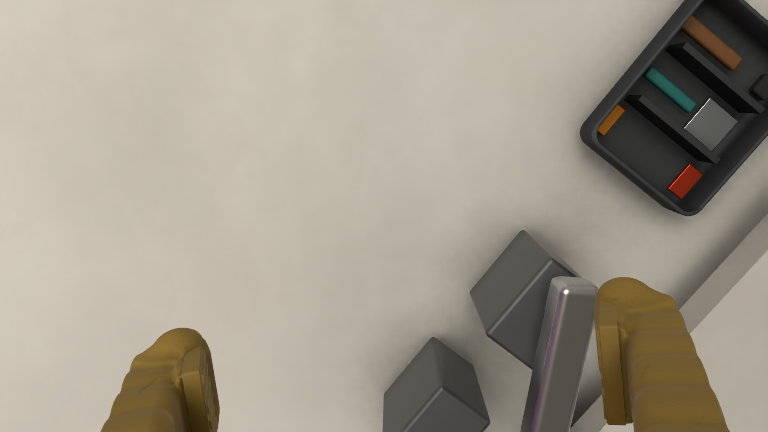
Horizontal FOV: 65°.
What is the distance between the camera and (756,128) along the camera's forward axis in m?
0.387

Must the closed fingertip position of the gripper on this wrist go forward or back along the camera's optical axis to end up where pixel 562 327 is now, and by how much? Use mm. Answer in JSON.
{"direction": "forward", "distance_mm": 97}

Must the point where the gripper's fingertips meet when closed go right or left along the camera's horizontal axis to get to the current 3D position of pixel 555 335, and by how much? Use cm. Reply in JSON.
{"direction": "right", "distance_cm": 8.6}

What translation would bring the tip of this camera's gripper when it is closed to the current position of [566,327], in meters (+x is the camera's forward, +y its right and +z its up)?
(0.097, 0.092, -0.008)

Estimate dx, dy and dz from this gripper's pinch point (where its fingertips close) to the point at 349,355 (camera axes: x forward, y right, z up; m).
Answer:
(0.212, -0.032, -0.050)

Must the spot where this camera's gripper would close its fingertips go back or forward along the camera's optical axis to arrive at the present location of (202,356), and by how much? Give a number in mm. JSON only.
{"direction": "back", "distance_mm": 19}

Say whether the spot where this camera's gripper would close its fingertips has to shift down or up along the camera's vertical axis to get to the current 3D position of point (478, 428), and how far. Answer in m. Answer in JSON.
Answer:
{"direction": "down", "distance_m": 0.076}

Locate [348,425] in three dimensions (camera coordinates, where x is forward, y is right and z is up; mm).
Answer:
(450, -27, -157)

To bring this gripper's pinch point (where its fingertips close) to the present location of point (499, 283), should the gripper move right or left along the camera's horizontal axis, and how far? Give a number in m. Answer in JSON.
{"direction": "right", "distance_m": 0.067}

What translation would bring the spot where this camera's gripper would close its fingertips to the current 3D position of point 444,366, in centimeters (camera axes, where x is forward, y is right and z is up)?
(16.3, 3.2, -4.6)

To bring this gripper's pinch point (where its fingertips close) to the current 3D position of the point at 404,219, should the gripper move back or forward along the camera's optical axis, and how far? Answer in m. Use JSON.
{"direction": "forward", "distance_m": 0.192}

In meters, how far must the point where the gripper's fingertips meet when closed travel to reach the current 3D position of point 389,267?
0.199

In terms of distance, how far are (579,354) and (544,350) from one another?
0.019 metres

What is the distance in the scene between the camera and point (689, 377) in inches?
5.72

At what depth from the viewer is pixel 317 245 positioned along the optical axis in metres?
0.424

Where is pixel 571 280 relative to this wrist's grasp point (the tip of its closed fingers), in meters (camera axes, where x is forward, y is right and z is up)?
(0.101, 0.096, 0.017)

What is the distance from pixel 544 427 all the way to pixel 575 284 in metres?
0.086

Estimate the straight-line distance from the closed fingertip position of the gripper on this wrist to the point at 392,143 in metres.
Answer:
0.209

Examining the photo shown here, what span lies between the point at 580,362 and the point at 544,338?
23mm

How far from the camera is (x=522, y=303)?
0.346 metres
